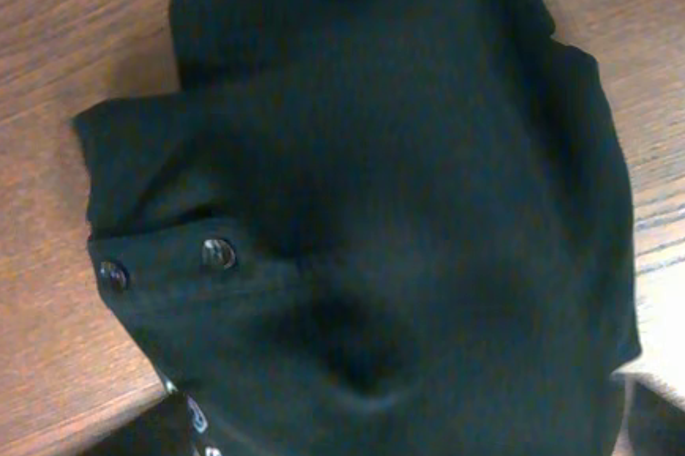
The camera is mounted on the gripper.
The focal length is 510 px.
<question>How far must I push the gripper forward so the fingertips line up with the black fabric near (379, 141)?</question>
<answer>4 in</answer>
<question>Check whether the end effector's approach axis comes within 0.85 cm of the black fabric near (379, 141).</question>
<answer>no</answer>
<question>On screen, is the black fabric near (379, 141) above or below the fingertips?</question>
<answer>above</answer>
